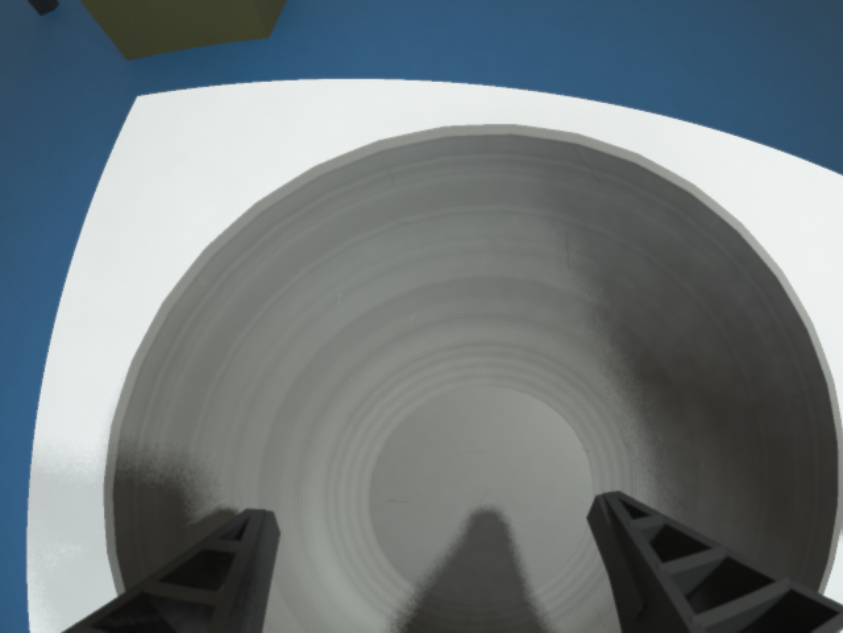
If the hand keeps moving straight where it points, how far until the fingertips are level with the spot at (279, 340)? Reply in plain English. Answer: 42 millimeters more.
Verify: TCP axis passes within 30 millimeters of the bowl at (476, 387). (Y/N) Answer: Y
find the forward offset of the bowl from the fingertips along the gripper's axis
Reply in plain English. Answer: Still 49 millimeters.
